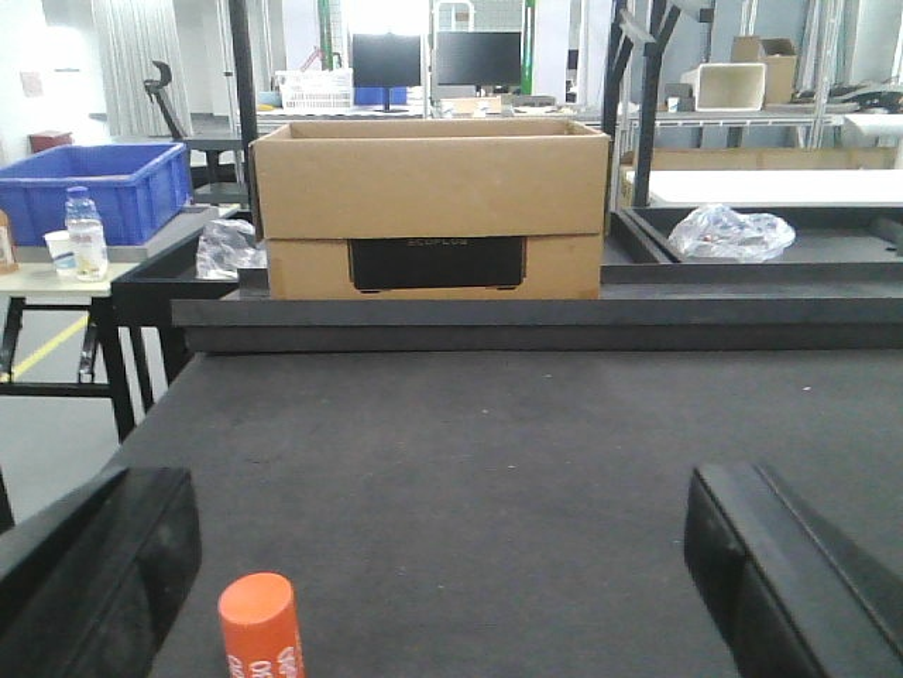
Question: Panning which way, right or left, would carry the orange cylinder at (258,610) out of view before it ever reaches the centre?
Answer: Right

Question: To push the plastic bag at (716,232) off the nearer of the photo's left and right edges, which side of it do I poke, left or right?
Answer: Left

